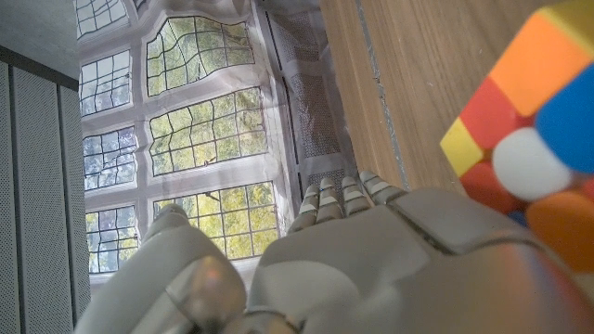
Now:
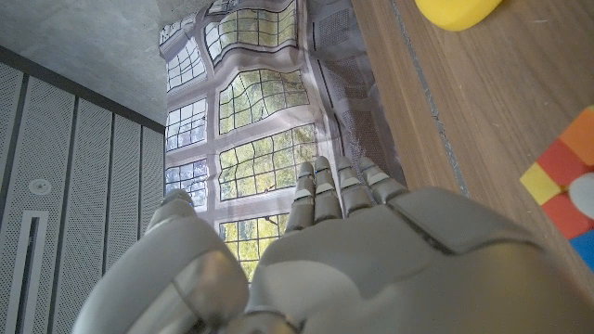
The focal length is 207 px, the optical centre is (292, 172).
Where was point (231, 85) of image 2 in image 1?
[160, 35]
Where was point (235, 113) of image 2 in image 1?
[166, 71]
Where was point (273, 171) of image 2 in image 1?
[213, 141]
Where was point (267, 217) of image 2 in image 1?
[208, 193]
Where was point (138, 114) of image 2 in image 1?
[49, 69]
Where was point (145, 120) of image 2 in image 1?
[58, 76]
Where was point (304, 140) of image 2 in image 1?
[249, 106]
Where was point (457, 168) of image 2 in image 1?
[394, 136]
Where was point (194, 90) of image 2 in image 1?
[113, 39]
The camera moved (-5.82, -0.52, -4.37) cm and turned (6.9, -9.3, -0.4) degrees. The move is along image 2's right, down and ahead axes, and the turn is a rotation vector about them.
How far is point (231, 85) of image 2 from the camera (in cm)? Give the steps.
Same point in image 1: (160, 35)
Lens distortion: small, but non-square pixels can throw off triangulation
Estimated depth ≈ 73.9 cm
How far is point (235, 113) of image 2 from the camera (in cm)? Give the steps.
Same point in image 1: (166, 71)
Lens distortion: small, but non-square pixels can throw off triangulation
Estimated depth ≈ 72.1 cm
